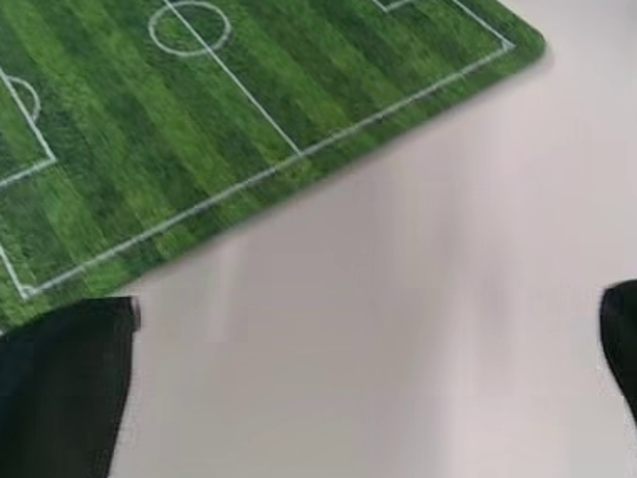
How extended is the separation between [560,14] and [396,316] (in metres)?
0.175

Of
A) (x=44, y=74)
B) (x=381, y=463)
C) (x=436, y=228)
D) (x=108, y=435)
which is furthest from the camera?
(x=44, y=74)

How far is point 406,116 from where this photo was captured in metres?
0.266

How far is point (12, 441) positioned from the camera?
6.7 cm

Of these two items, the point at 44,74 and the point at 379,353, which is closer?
the point at 379,353

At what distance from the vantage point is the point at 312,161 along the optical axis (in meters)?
0.254

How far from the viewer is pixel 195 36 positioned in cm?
30.1

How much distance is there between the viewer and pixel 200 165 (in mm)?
256

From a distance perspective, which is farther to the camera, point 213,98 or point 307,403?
point 213,98

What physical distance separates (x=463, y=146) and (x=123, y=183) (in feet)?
0.424

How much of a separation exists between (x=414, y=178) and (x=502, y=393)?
0.286 feet

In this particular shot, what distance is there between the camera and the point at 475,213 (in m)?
0.236

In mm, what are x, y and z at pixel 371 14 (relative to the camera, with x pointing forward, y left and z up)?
(304, -24, 102)

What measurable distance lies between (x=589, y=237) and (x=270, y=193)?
114mm

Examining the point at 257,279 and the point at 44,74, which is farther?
the point at 44,74

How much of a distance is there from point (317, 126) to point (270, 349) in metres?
0.097

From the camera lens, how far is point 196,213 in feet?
0.795

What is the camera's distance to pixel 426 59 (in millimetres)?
285

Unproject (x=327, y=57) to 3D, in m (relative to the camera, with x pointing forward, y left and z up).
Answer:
(0.288, -0.004, 0.078)

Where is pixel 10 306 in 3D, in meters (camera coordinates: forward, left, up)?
(0.222, 0.101, -0.022)

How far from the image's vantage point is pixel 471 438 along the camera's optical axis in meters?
0.190

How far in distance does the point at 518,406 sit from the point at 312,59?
16.9cm

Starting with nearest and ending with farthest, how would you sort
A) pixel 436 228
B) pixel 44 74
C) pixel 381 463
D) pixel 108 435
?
1. pixel 108 435
2. pixel 381 463
3. pixel 436 228
4. pixel 44 74
